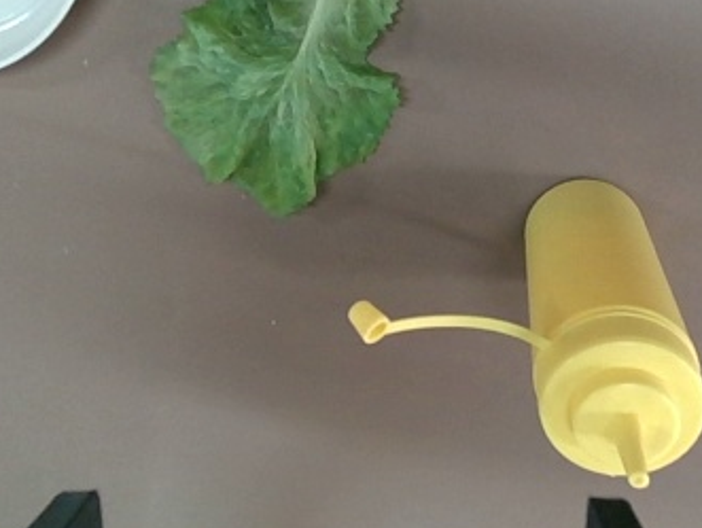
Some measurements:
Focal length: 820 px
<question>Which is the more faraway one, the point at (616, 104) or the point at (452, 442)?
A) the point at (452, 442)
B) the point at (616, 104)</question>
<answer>A</answer>
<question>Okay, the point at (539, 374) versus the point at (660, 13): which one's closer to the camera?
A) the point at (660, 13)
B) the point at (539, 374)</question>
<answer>B</answer>
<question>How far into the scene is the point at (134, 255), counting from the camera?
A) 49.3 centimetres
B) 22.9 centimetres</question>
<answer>A</answer>
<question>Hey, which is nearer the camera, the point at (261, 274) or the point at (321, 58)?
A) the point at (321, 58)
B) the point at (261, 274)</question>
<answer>A</answer>
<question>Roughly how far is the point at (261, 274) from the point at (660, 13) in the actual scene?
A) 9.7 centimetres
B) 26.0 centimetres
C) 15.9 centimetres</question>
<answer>B</answer>
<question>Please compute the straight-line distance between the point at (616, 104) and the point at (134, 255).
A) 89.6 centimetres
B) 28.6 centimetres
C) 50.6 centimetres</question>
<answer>B</answer>
